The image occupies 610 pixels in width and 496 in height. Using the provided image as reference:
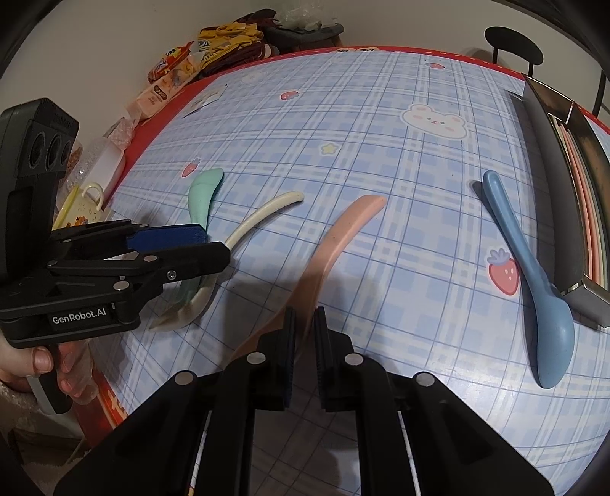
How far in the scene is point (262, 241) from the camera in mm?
168

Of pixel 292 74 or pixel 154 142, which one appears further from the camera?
pixel 154 142

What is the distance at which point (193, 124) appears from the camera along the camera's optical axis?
32.6 cm

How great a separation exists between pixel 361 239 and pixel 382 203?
29 mm

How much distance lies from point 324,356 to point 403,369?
0.06m

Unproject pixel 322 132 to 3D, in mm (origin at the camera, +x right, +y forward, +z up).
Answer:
(18, 203, 116)

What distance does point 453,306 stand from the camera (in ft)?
0.36

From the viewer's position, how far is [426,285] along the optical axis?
120mm

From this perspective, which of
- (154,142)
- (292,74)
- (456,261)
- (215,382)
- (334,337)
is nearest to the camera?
(215,382)

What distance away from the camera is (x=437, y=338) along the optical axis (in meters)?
0.11

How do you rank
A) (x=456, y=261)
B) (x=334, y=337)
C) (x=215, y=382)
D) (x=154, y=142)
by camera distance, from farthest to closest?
(x=154, y=142) → (x=456, y=261) → (x=334, y=337) → (x=215, y=382)

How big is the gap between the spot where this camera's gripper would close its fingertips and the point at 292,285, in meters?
0.03

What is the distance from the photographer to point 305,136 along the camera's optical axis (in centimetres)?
20.8

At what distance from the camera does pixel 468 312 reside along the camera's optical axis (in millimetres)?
105

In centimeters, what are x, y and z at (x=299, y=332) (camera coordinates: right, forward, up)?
(-0.2, 12.0, -4.2)

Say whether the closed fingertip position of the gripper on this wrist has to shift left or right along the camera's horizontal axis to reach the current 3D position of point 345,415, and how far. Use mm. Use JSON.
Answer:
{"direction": "right", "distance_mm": 22}

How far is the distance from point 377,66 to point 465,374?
1.216 feet

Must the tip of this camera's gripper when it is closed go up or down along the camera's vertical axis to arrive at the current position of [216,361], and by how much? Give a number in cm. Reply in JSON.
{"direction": "down", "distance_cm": 3.6}

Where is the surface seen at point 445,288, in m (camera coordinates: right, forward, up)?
(0.081, 0.115, -0.020)

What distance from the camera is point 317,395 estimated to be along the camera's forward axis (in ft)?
0.37

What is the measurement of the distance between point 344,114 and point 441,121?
3.88 inches

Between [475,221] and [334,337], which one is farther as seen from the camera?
[475,221]

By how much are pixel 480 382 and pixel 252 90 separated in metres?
0.45

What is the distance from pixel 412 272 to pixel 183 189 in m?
0.25

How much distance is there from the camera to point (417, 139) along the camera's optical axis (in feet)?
0.55

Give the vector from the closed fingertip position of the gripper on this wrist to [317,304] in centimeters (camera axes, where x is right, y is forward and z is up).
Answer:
(0.7, 0.6, 0.7)
